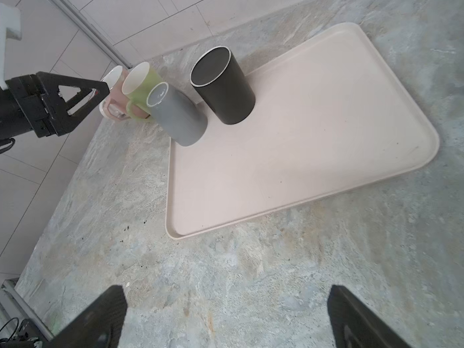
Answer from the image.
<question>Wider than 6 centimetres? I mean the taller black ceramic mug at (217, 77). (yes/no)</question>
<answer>Yes</answer>
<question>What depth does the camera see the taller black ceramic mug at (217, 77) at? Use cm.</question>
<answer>33.7 centimetres</answer>
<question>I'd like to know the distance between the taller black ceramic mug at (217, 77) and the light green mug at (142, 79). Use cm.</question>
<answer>24.4 centimetres</answer>
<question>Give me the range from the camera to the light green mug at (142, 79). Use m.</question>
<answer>0.497 metres</answer>
